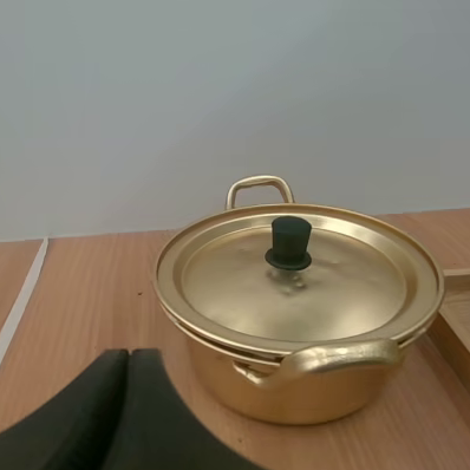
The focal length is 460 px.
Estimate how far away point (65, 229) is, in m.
0.50
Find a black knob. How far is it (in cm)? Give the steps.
Pixel: (289, 255)
Edges: (288, 216), (288, 269)
Apparent span = 269 - 216 = 53 px
True span ≈ 3.2 cm
Distance = focal length * true span / apparent span = 460 * 3.2 / 53 = 27.8 cm
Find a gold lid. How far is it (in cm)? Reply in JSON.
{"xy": [371, 285], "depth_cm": 26.8}
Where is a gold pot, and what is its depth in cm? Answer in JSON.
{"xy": [300, 302], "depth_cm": 25.4}
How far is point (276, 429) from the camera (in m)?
0.27
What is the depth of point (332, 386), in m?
0.24
